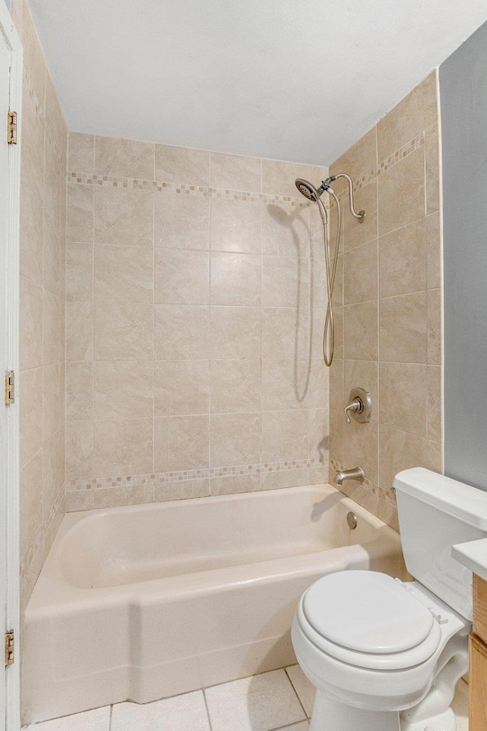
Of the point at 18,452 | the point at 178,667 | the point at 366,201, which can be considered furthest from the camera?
the point at 366,201

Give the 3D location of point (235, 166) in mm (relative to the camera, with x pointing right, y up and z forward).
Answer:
(-47, 1107, 1903)

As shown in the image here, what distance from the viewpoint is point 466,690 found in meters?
1.36

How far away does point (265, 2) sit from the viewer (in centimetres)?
101

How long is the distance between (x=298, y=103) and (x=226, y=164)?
0.52m

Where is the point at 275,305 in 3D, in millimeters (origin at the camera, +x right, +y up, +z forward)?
(180, 347, 2016)

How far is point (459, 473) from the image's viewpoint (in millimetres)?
1326

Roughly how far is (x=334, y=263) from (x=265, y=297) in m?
0.42

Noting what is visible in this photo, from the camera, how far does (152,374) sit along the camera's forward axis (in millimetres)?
1846

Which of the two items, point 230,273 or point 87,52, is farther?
point 230,273

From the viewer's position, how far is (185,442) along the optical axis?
191 cm

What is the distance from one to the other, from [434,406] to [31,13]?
1.93 meters

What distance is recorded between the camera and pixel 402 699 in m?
0.96

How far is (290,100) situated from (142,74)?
61cm

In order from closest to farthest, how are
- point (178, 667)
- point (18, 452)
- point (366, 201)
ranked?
point (18, 452) → point (178, 667) → point (366, 201)

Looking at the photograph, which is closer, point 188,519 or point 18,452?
point 18,452

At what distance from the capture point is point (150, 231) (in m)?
1.79

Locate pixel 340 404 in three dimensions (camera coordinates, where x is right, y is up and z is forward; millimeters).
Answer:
(536, -208, 2029)

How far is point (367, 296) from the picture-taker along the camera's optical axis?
1.75 meters

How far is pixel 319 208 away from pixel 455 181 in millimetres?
754

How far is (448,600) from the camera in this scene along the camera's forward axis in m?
1.22

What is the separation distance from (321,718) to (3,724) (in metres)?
0.90

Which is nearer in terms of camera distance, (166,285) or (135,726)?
(135,726)
